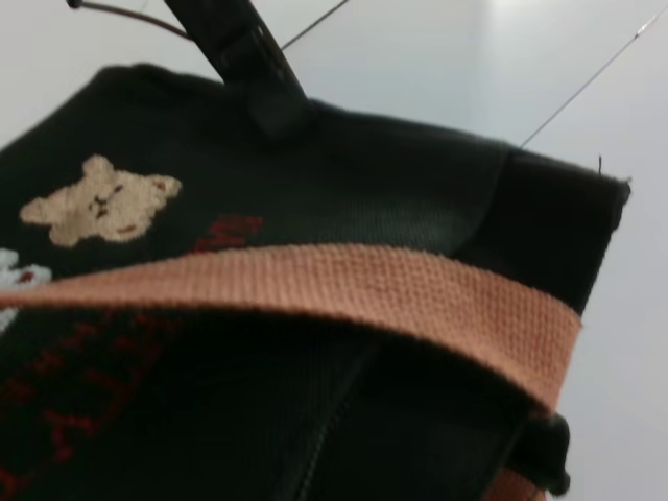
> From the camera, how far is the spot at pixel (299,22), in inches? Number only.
34.3
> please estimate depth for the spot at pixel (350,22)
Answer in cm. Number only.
86.3
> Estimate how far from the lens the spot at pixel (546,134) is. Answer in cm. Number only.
69.2
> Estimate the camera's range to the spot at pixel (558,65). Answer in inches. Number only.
29.3
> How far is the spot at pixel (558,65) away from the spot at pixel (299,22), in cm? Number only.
35.0
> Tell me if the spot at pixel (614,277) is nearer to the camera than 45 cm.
No.
